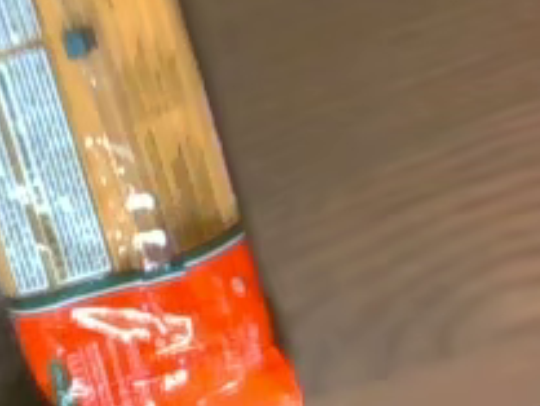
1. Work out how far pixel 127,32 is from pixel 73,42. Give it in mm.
~18mm
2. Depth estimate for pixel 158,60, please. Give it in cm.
I'd say 26.8cm.
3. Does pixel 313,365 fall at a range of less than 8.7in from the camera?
no
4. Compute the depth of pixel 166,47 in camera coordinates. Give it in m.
Around 0.269m.
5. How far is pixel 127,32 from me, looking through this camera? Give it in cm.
About 26.2cm from the camera.
